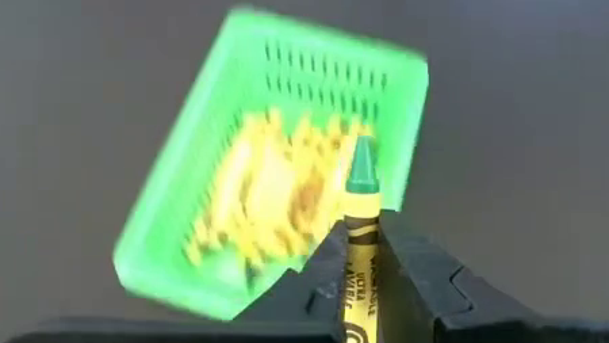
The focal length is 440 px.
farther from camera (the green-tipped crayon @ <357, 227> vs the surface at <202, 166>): the surface at <202, 166>
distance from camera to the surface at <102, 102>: 29 cm
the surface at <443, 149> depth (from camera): 27 cm
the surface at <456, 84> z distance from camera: 29 cm
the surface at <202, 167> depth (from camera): 24 cm
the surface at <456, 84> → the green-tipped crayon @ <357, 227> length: 23 cm
